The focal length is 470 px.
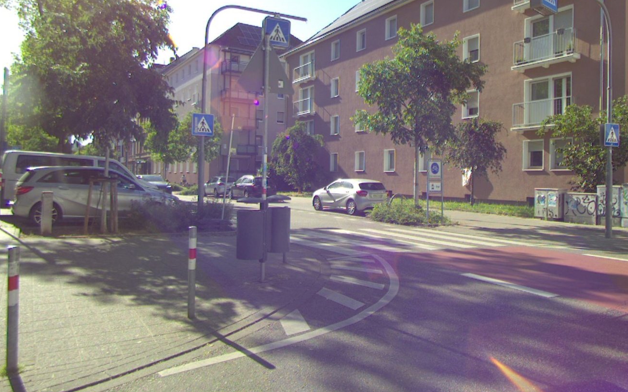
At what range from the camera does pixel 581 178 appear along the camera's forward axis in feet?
56.8

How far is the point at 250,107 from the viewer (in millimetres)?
53163

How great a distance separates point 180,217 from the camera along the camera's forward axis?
12468mm

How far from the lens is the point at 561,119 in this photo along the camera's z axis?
54.2 feet

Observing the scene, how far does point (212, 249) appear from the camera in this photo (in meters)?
8.78

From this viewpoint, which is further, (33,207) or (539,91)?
(539,91)

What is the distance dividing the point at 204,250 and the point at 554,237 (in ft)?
29.3

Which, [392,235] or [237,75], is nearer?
[237,75]

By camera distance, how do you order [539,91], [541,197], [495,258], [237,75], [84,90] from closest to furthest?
[237,75] < [495,258] < [84,90] < [541,197] < [539,91]

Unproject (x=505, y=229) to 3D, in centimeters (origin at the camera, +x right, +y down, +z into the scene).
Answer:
(554, 94, 1370)

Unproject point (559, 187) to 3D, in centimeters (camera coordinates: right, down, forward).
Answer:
(892, -29, 1712)

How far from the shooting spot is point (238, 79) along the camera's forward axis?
630 cm

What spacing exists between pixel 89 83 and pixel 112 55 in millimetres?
881

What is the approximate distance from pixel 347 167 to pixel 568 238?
23230 millimetres

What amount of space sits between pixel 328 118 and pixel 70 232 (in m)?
28.2

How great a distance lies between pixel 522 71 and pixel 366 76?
10.0 metres

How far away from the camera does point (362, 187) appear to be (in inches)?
750

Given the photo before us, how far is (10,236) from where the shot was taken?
9.29 m

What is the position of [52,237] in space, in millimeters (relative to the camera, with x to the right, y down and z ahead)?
(-5045, 770, 9333)

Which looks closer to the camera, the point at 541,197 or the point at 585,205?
the point at 585,205

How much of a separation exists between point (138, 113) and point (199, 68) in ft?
146

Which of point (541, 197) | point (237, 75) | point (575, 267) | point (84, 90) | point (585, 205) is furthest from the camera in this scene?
point (541, 197)

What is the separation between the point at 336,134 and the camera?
35.9 m
